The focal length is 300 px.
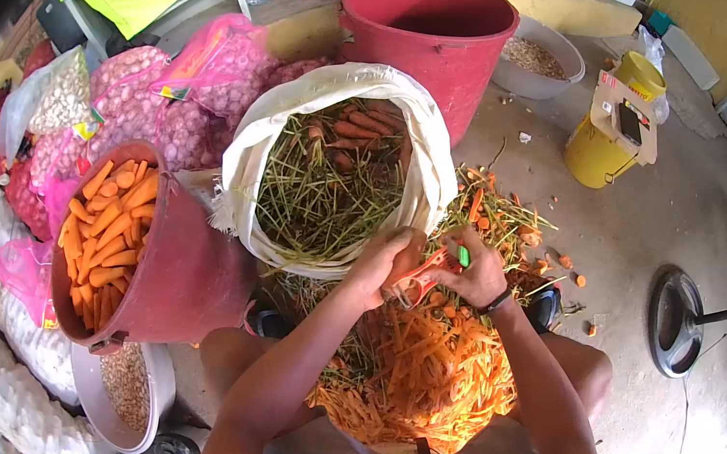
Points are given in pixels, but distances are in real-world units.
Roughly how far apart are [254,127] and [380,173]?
0.979 feet

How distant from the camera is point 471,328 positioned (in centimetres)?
61.8

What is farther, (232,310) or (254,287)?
(254,287)

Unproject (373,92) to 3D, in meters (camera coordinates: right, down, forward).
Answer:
(0.012, -0.225, 0.462)

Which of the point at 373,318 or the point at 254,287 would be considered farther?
the point at 254,287

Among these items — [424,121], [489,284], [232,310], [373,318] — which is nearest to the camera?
[489,284]

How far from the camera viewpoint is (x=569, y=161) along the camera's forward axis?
0.998m

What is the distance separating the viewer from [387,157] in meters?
0.735

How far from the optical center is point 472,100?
78.9cm

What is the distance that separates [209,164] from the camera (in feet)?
3.031

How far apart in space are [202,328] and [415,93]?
0.712 m

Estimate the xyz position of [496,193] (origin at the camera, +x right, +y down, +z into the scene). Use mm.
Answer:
(461, -125, 974)

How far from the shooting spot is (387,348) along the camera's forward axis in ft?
1.919

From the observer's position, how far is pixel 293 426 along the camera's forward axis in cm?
32.8

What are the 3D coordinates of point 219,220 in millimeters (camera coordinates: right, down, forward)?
(-349, -22, 663)

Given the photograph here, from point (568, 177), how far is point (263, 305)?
1.247 meters

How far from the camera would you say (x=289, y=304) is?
2.971ft

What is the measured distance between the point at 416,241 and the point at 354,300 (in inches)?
5.06

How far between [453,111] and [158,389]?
1.204 m

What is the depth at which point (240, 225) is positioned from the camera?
0.550 metres

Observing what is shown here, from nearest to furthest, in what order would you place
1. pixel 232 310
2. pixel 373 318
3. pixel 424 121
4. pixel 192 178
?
pixel 424 121 < pixel 373 318 < pixel 232 310 < pixel 192 178

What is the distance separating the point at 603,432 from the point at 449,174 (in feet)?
3.831
